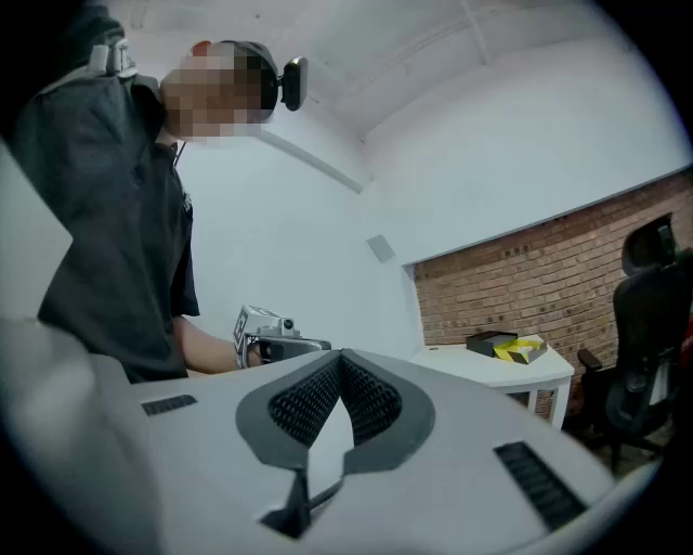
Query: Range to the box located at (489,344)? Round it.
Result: 70 cm.
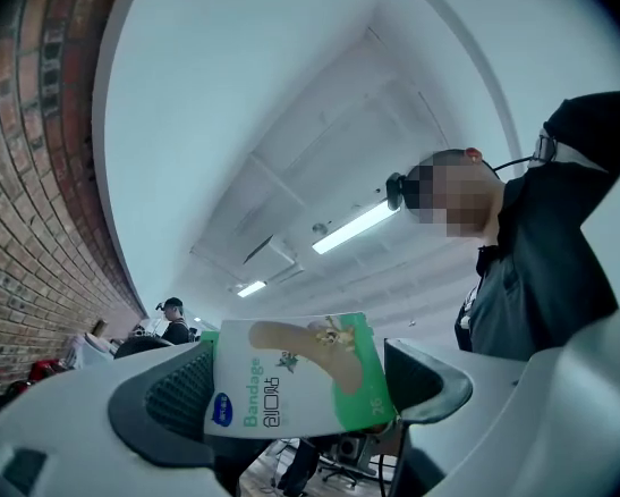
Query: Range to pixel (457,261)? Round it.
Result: 265 cm.
